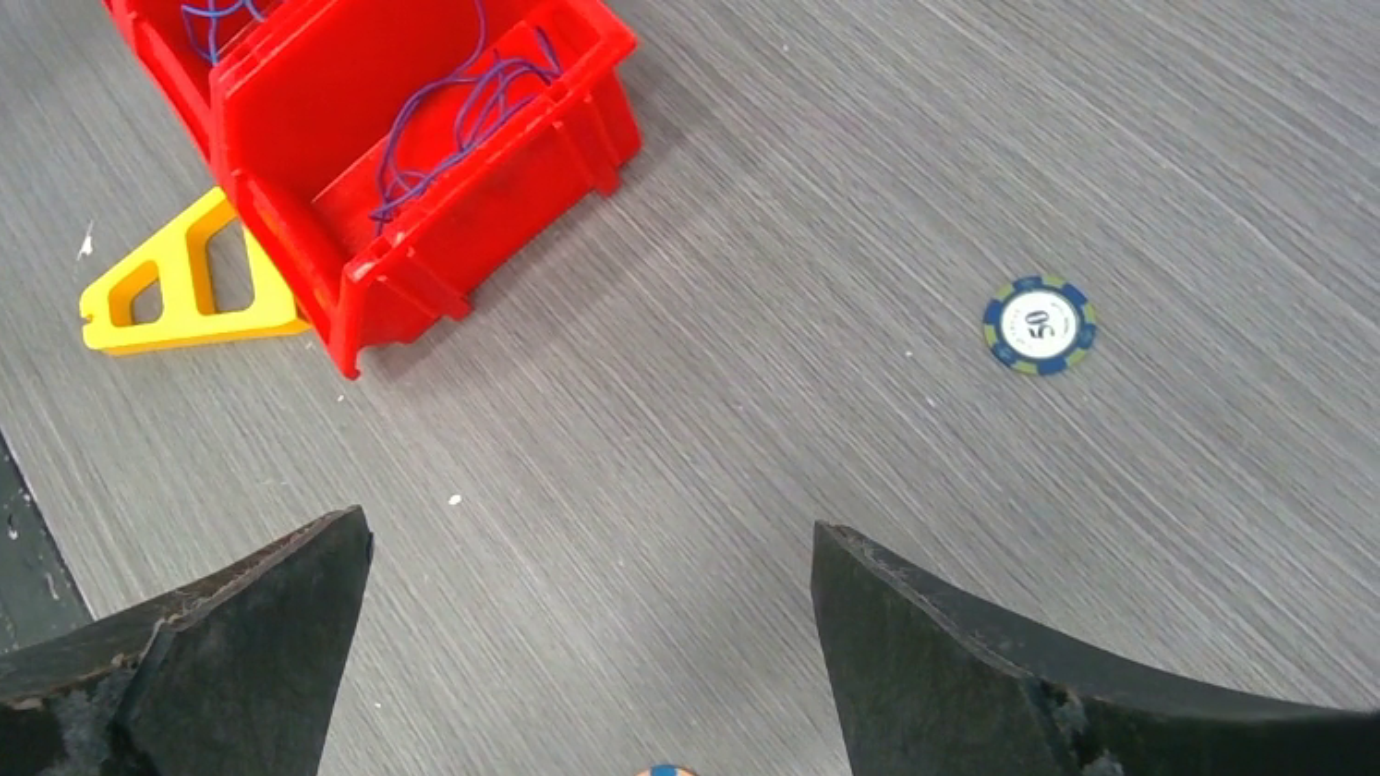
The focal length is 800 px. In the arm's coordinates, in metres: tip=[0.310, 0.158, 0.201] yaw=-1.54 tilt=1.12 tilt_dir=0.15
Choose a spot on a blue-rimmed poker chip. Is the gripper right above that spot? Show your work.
Blue-rimmed poker chip: pixel (1039, 318)
Going straight down, the gripper lands at: (702, 587)
Gap right in the image ≈ 0.135 m
Gap up in the image ≈ 0.103 m
Image right, in the arm's axes = (cos(yaw), sin(yaw)) = (cos(-1.54), sin(-1.54)) = (0.031, -1.000)
Image up, in the arm's axes = (-sin(yaw), cos(yaw)) = (1.000, 0.031)
Move = gap right × image right + gap up × image up = 0.135 × (0.031, -1.000) + 0.103 × (1.000, 0.031) = (0.107, -0.132) m
Target = tip + move = (0.310, 0.158) + (0.107, -0.132) = (0.417, 0.026) m
Distance to move = √(0.107² + (-0.132)²) = 0.170 m
Lined up (within 0.02 m)? 0.170 ≥ 0.02, so no
